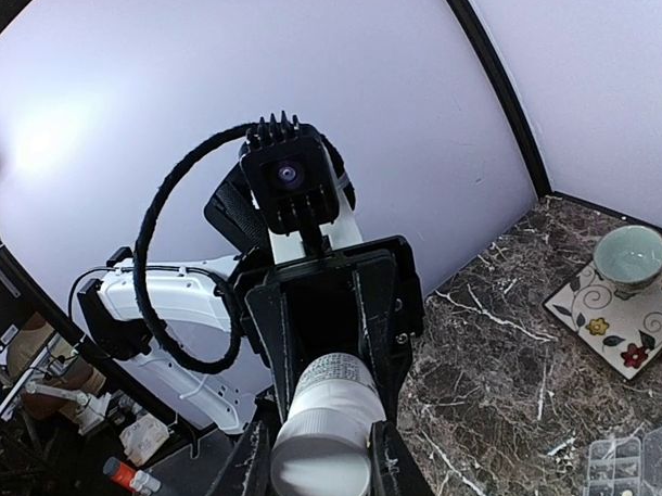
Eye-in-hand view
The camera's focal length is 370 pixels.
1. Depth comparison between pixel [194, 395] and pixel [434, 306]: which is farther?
pixel [434, 306]
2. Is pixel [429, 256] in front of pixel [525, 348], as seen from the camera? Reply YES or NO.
NO
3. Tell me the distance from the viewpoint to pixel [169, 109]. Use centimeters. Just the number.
55.6
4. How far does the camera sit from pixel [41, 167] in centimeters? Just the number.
51.7
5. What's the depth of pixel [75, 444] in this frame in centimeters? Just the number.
279.7
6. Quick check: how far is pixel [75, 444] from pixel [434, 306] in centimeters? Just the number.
397.4
